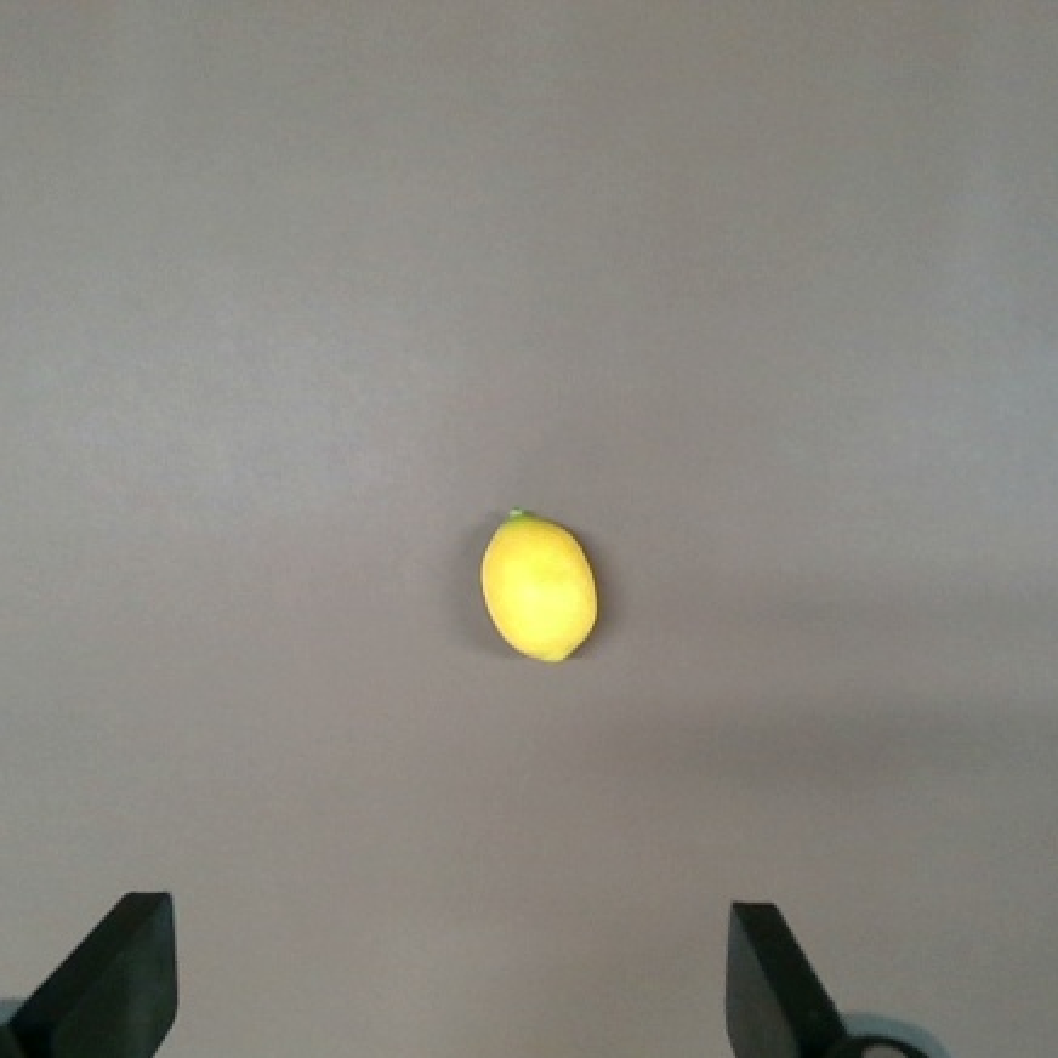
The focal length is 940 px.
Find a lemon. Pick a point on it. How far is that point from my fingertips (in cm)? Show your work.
Where the fingertips would meet: pixel (453, 948), depth ~ 16.4 cm
Lemon: pixel (539, 588), depth ~ 53.9 cm
Ahead = object depth - fingertip depth = 53.9 - 16.4 = 37.5 cm
Right of the fingertips ~ 2.6 cm
Down from the fingertips ~ -6.5 cm
Total distance = sqrt(ahead**2 + right**2 + down**2) = sqrt(37.5**2 + 2.6**2 + (-6.5)**2) = 38.1 cm
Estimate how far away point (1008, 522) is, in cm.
57.9
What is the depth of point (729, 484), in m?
0.582
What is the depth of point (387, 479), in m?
0.588
